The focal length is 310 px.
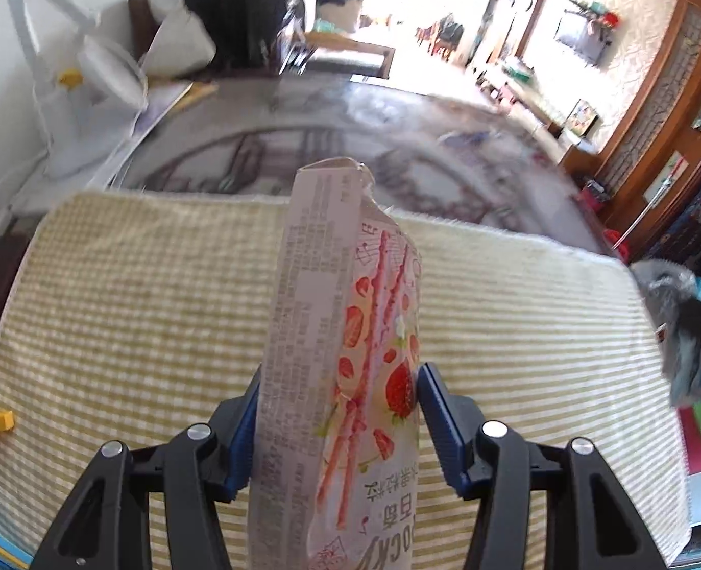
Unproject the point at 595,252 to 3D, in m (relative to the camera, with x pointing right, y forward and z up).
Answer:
(0.349, 0.346, 0.049)

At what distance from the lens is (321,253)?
3.55 inches

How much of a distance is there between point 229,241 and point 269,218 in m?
0.042

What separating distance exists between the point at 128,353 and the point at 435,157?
0.397 m

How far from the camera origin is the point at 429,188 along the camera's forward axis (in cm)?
33.3

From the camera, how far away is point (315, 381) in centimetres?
8.3

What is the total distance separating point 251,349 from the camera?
0.650ft

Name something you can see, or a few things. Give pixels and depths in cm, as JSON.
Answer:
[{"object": "pink Pocky packet", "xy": [345, 394], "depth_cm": 8.8}, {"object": "yellow-striped cloth", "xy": [136, 297], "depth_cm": 20.1}]

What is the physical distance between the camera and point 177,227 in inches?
9.57

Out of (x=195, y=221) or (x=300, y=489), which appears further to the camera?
(x=195, y=221)

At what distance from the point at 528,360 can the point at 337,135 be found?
33.2cm

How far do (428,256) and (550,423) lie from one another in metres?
0.180

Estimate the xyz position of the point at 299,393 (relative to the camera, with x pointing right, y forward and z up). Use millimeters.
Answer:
(-14, 82, -30)

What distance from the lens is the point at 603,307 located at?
284 millimetres

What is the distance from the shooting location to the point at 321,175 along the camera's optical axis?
9.5cm

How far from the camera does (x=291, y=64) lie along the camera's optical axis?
1.118 m

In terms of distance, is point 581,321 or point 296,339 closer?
point 296,339

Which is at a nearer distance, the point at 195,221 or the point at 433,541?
the point at 433,541
